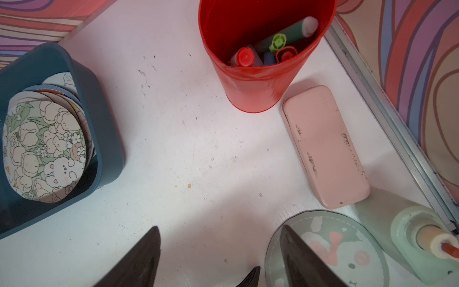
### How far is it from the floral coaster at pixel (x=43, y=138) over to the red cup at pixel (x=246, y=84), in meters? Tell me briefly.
approx 0.389 m

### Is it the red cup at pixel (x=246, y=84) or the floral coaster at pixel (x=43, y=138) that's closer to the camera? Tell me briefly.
That's the red cup.

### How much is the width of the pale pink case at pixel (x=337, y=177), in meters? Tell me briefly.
I'd estimate 0.074 m.

